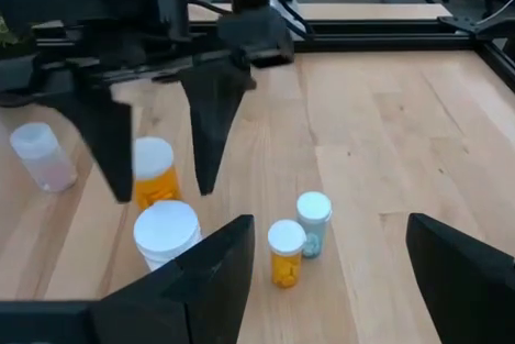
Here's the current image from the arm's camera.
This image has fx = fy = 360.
Would a 300 mm advance of the TCP along its approach vector fall short of the orange bottle seen at 156,187?
Answer: No.
Would a 300 mm advance of the TCP along its approach vector fall short of the white-capped blue-banded bottle seen at 314,210?
Answer: No.
Would a 89 mm advance of the TCP along its approach vector fall short of the white-capped white labelled bottle seen at 38,150?
Answer: Yes.
how far sideways is the white-capped white labelled bottle seen at 38,150 from the tool tip
(Unit: millimeters)
Answer: left 232
Estimate how far the orange bottle seen at 156,187 sits to the left or right of the gripper tips. (Unit: millimeters)
Answer: left 125
